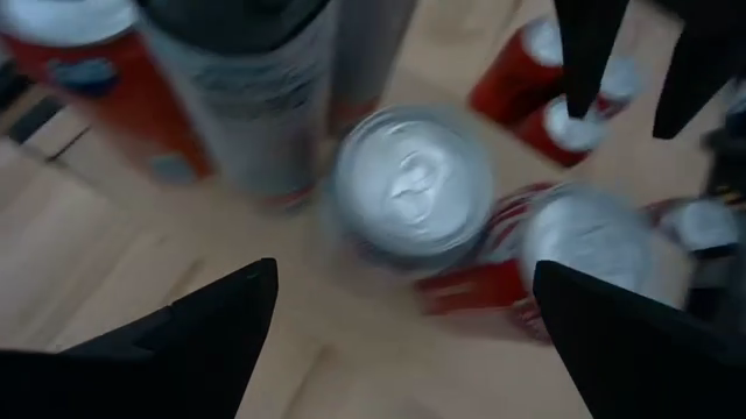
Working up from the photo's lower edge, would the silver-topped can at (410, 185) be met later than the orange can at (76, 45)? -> No.
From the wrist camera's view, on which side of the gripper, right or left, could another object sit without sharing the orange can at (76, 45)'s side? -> Right.
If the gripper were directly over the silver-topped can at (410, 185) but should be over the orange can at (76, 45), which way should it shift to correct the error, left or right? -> Left.
